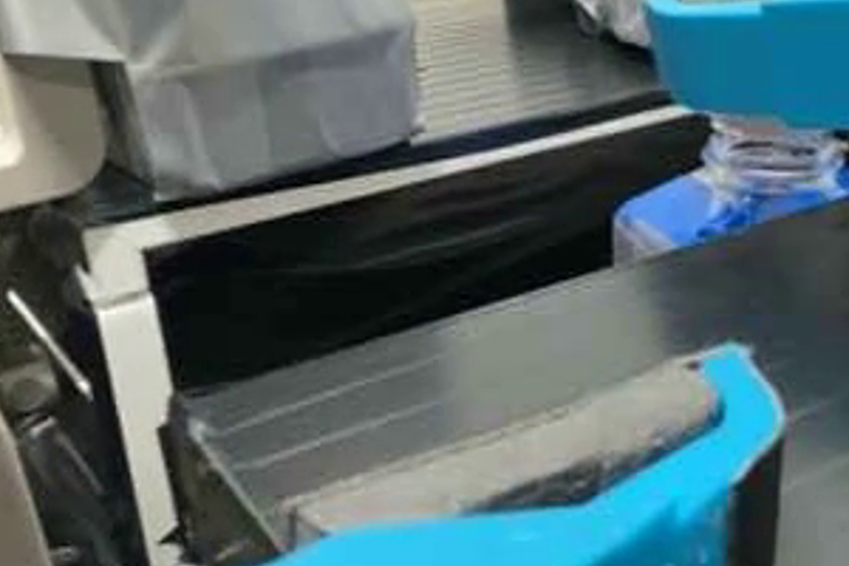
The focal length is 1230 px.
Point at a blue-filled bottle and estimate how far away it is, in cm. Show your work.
Position in the image: (765, 168)
Edge pixels: (618, 210), (839, 140)
Apparent span = sqrt((839 - 618)^2 + (210 - 140)^2) = 232 px
Real span ≈ 7.1 cm
Depth = focal length * real span / apparent span = 1230 * 7.1 / 232 = 37.6 cm
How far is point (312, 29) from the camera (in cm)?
35.4
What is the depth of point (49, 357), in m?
0.400
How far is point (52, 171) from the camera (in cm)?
34.6
